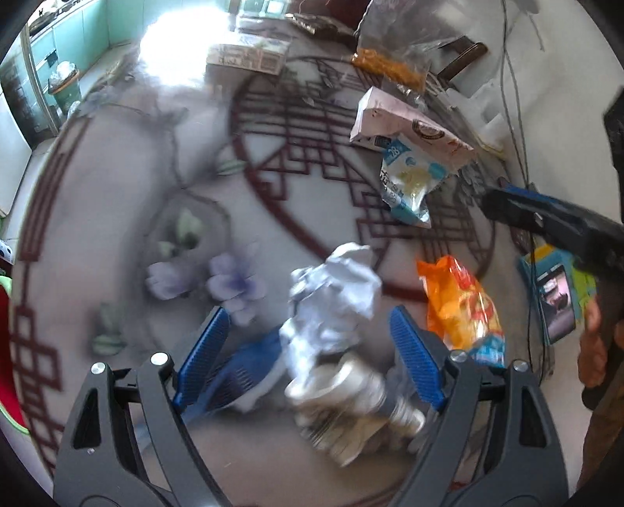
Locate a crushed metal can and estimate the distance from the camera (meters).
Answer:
(350,406), 0.111 meters

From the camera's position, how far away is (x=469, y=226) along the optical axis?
0.281 m

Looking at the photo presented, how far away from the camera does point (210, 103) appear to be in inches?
8.55

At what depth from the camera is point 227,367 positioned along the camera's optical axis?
141mm

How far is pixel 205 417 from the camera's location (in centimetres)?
12.2

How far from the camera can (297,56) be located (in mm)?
311

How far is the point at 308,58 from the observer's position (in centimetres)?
31.8

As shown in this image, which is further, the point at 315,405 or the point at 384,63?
the point at 384,63

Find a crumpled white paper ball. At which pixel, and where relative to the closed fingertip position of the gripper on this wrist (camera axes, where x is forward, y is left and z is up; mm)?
[337, 296], offset (2, -15, 5)

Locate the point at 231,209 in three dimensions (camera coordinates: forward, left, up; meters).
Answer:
(0.183, 0.063, 0.028)

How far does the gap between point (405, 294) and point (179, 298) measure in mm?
188

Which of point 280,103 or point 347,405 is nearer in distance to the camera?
point 347,405

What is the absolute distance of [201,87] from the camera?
0.733ft

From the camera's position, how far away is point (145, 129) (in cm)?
18.1

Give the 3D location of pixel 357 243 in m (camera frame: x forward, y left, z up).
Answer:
(0.208, -0.041, 0.001)

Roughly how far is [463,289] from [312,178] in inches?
6.85

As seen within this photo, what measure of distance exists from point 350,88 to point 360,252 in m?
0.295

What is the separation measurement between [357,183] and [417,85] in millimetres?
332

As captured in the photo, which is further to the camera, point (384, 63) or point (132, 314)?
point (384, 63)

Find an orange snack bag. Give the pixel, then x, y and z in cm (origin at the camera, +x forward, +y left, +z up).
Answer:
(461, 308), at (16.8, -12.8, -5.4)

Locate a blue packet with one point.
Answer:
(532,265)
